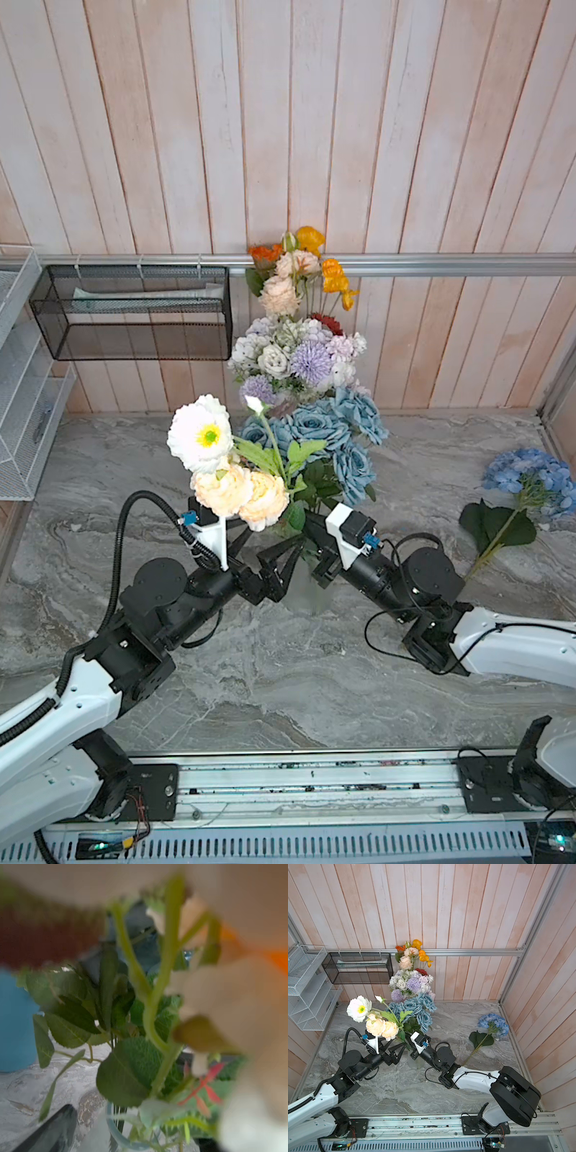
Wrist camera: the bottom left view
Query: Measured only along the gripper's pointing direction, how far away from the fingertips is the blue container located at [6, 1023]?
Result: 20.2 centimetres.
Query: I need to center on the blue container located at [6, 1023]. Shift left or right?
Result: Left.
